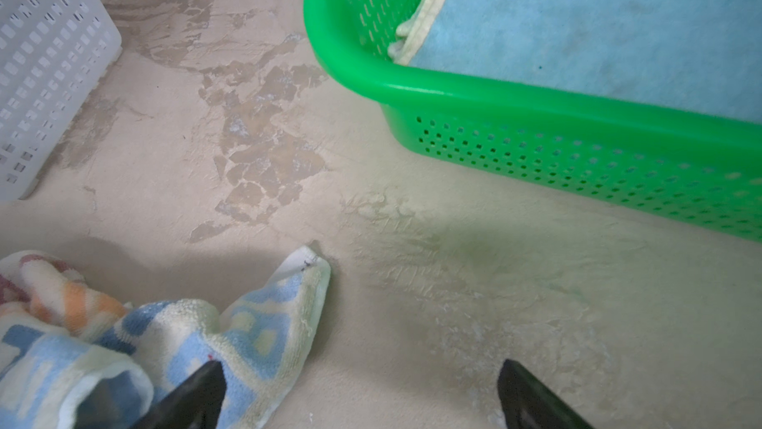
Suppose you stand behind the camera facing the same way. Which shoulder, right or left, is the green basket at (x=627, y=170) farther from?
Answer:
Left
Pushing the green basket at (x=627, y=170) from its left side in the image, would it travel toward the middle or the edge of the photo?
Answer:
The edge
